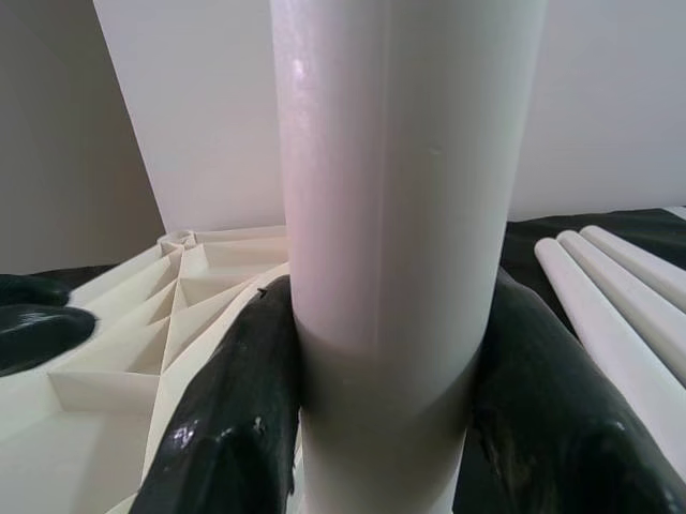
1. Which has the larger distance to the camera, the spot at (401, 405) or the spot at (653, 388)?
The spot at (653, 388).
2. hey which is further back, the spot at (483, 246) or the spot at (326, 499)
The spot at (326, 499).
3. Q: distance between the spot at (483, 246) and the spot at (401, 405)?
2.7 cm.
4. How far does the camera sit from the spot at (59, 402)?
30.0 cm.
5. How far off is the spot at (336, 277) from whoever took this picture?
6.1 cm.
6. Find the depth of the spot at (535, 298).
7.0 cm.
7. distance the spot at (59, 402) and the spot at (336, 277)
32.5 cm.
